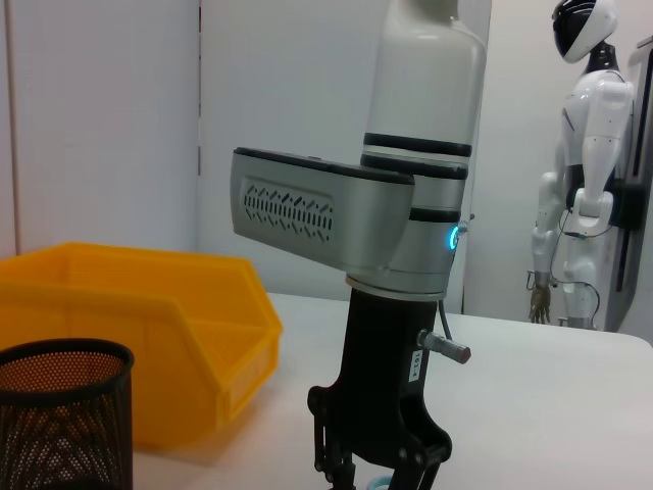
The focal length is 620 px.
Question: Between the pen holder at x=61, y=409 and the spot at x=164, y=189, what's the distance?
Answer: 53.2 cm

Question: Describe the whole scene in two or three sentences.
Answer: A silver and white robot arm with a black gripper reaches down over a white table. To its left are a yellow plastic bin and a black mesh cup, with pale panels behind them. In the background on the right stands a white and black humanoid robot.

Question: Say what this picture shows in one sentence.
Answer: The picture shows a robot arm with a black gripper pointing down at a white table, beside a yellow bin and a black mesh cup, with a humanoid robot in the background.

Question: How far does the yellow bin at x=134, y=338 sit from the spot at x=564, y=89?
Answer: 243.0 cm

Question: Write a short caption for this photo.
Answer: Robot arm over a white table

